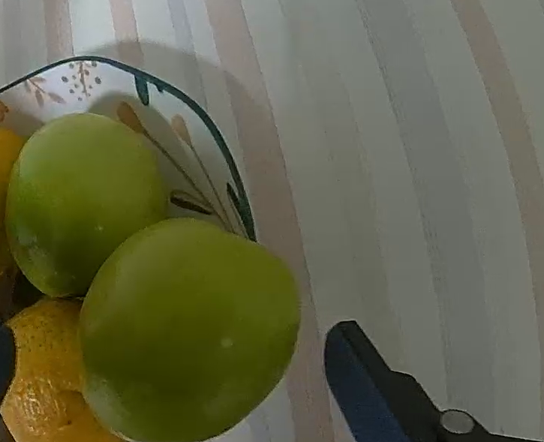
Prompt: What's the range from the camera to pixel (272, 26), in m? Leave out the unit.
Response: 0.172

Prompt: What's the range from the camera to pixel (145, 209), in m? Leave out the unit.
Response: 0.133

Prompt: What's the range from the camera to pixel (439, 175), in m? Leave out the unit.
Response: 0.158

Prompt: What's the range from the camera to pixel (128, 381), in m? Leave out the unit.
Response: 0.094

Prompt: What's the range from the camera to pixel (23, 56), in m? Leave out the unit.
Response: 0.196

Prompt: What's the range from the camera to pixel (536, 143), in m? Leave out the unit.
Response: 0.150

